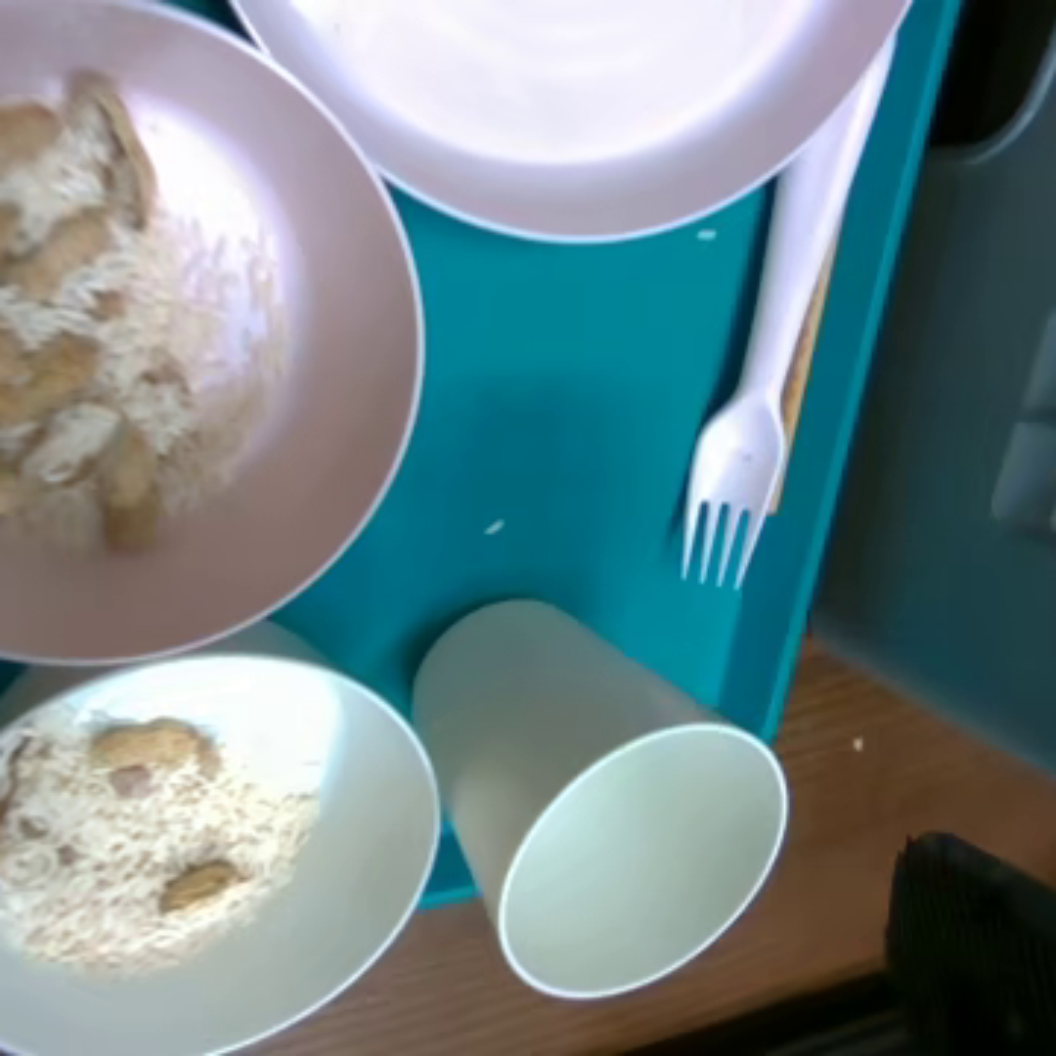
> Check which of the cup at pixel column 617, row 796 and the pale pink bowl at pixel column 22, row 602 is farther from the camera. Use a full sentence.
Comparing how far the cup at pixel column 617, row 796 and the pale pink bowl at pixel column 22, row 602 are from the camera, the farther is the cup.
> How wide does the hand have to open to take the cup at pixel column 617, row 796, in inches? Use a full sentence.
The estimated width of the cup at pixel column 617, row 796 is 2.7 inches.
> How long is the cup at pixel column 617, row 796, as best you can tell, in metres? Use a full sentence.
Along its longest axis, the cup at pixel column 617, row 796 measures 0.099 metres.
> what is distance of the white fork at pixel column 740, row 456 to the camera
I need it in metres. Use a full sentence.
The white fork at pixel column 740, row 456 lies at roughly 0.280 metres from the camera.
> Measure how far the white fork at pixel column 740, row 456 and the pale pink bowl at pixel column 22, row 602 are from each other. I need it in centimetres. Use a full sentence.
A string stretched from the white fork at pixel column 740, row 456 to the pale pink bowl at pixel column 22, row 602 would measure 19.8 centimetres.
